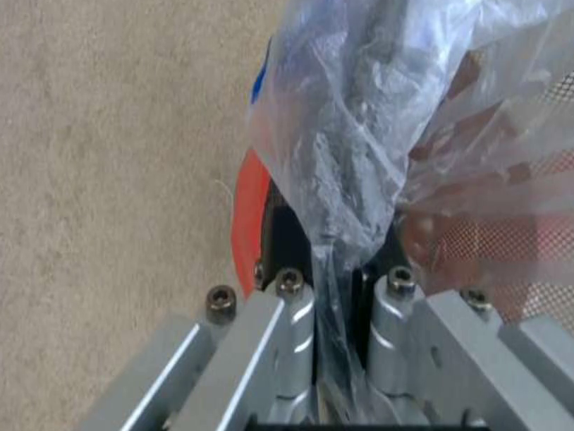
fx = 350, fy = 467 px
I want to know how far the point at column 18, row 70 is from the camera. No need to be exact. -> around 36 cm
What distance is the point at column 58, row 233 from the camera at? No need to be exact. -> around 37 cm
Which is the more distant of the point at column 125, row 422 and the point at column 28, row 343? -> the point at column 28, row 343
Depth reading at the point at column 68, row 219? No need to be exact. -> around 37 cm
